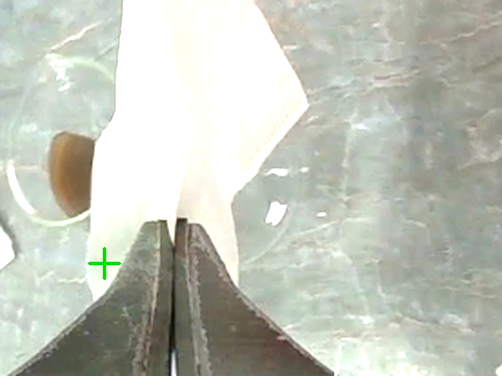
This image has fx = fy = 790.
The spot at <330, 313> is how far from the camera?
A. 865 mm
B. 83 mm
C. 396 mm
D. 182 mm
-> C. 396 mm
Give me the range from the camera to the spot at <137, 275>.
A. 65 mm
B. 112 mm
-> B. 112 mm
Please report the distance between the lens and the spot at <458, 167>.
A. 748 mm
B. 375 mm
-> B. 375 mm
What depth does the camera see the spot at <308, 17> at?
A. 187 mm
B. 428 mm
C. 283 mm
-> B. 428 mm
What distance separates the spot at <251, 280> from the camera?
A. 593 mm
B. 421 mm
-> B. 421 mm
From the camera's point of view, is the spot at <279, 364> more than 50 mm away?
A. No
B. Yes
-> B. Yes
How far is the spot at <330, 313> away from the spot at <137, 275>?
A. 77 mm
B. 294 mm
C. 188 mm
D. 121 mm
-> B. 294 mm
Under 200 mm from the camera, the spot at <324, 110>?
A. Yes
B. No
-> B. No
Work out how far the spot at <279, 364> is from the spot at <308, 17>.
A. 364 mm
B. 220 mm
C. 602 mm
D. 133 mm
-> A. 364 mm
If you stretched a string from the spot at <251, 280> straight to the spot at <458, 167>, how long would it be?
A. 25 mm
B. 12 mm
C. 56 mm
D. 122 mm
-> D. 122 mm
